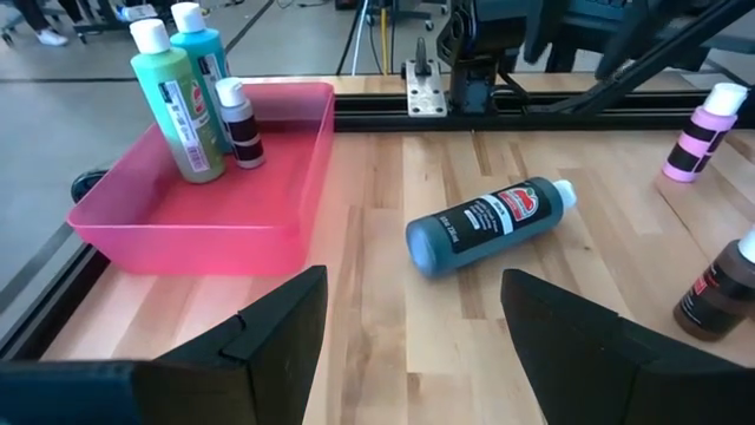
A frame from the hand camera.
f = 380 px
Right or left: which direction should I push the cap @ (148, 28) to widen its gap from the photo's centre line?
Left.
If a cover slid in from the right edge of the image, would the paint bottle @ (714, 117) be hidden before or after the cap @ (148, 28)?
Before.
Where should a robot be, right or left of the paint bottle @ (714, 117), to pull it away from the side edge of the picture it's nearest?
Left.
